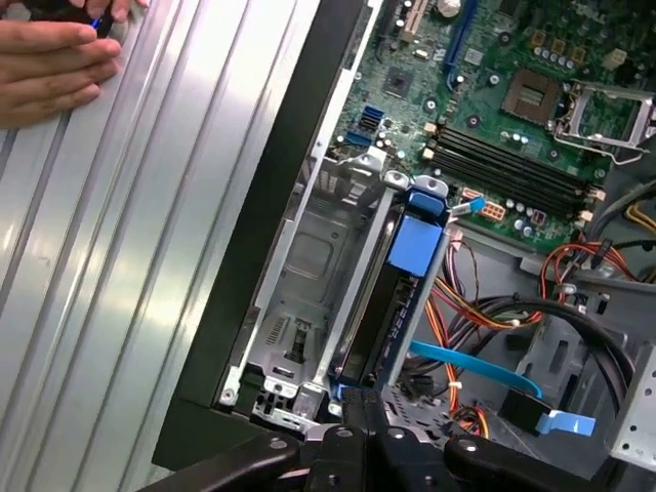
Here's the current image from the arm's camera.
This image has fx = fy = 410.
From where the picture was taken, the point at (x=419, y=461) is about 10 centimetres away.
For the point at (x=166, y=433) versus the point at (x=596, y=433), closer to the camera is the point at (x=166, y=433).
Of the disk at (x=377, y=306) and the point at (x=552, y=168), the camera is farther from the point at (x=552, y=168).
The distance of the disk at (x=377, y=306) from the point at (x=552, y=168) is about 23 centimetres.
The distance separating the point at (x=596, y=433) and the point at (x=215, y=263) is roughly 31 centimetres.
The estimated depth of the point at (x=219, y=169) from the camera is 36 centimetres.
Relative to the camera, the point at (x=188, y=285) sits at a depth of 36 centimetres.
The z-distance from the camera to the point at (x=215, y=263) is 36 centimetres.
